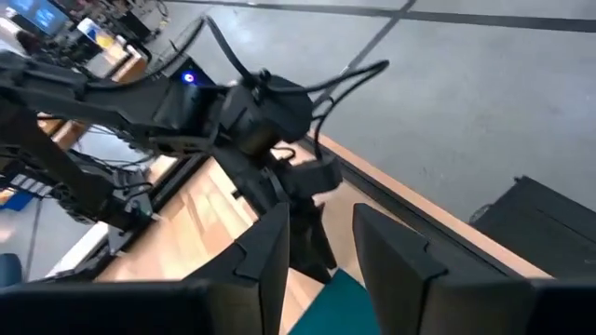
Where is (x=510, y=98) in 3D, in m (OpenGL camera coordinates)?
(0.912, 0.289, -1.274)

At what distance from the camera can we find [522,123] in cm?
119.4

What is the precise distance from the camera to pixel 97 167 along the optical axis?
59.9 cm

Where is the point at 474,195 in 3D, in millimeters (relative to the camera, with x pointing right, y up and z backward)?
(676, -112, -1141)

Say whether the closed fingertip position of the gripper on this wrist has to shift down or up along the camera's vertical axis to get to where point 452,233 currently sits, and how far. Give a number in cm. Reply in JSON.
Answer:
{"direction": "down", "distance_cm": 5.0}

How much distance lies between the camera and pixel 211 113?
0.308 m

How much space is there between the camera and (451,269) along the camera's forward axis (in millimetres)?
62

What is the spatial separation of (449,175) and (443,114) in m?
0.329

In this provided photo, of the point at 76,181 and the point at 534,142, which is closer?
the point at 76,181

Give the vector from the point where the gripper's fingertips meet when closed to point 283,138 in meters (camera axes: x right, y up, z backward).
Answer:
(-0.022, 0.044, -0.171)

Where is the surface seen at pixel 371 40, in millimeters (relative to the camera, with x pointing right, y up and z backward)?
(499, 839, -2010)

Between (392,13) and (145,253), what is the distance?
210.9 cm

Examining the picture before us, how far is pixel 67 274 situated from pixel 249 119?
0.611 meters

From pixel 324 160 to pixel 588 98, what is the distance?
1.349m

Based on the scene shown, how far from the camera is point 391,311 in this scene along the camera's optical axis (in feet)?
0.249

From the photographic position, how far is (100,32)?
210.3 centimetres

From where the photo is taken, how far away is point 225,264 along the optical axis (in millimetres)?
63

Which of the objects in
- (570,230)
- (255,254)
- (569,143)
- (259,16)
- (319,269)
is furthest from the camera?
(259,16)

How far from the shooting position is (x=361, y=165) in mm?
425

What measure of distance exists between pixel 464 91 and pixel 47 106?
5.071 ft

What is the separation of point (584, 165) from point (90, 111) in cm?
137.6

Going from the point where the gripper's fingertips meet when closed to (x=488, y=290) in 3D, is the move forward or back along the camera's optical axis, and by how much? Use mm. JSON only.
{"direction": "back", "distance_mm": 65}

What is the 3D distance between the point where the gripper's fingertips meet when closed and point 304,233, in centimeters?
21.1

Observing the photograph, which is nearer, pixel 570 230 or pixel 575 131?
pixel 570 230

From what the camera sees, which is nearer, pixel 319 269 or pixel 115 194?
pixel 319 269

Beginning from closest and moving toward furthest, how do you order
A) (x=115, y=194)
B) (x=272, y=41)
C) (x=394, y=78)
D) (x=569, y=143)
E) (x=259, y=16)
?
(x=115, y=194) → (x=569, y=143) → (x=394, y=78) → (x=272, y=41) → (x=259, y=16)

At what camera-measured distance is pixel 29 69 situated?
30.7 centimetres
